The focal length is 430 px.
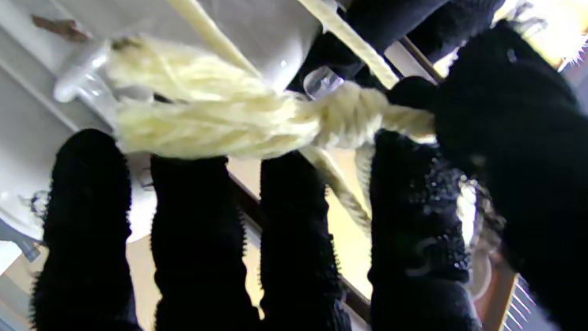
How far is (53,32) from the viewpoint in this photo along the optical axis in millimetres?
122

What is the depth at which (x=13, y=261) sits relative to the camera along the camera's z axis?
0.372 meters

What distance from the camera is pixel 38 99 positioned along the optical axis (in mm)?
124

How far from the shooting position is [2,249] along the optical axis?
1.215ft

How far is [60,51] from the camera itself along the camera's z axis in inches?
4.82

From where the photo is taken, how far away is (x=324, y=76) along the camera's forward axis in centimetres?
19.2

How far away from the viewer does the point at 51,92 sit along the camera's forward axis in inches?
4.84

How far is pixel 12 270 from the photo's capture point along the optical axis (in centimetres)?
37.1
